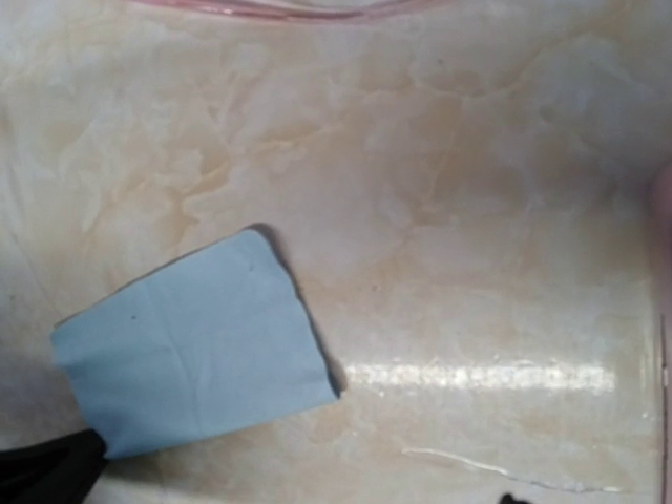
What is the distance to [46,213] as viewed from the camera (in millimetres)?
228

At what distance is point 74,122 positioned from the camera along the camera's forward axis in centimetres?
21.4

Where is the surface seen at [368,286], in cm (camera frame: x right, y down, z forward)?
(1.3, 1.2, 18.3)

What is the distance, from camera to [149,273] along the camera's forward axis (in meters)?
0.21

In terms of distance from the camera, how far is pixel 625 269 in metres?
0.15

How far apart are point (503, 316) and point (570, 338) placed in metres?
0.02

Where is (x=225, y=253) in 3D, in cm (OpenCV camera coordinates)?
(-4.0, 0.0, 20.0)

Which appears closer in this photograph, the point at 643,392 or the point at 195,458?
the point at 643,392

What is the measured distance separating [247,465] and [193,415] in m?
0.03

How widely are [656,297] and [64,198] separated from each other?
235 mm

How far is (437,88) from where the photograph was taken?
0.16m

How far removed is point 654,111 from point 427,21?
0.247 feet

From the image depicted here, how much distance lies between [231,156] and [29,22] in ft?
0.41

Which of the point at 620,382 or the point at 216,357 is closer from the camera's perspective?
the point at 620,382

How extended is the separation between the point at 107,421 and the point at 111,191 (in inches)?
4.34

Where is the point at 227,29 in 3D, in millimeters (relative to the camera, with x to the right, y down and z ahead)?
(-37, -80, 183)

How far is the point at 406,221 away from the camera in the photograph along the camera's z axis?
0.17m

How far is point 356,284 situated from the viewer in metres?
0.18

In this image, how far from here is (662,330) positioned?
15.3cm

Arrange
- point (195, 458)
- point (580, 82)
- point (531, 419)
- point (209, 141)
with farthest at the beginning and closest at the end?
point (195, 458) > point (209, 141) > point (531, 419) > point (580, 82)

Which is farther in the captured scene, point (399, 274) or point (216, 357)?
point (216, 357)

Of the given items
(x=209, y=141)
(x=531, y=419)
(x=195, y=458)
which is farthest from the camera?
(x=195, y=458)

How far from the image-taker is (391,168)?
0.569ft
